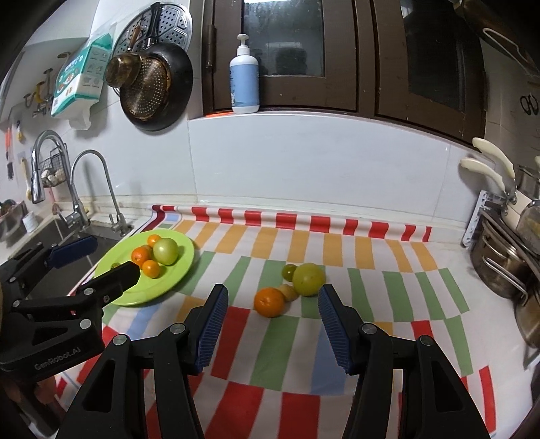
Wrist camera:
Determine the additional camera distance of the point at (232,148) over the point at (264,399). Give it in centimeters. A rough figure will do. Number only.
24

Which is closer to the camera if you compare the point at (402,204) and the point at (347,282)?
point at (347,282)

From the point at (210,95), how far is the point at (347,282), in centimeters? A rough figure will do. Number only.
51

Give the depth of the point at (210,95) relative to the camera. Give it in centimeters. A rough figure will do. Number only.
41

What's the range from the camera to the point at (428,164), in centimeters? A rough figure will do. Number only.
34

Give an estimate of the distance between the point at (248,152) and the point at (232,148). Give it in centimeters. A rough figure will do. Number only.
4

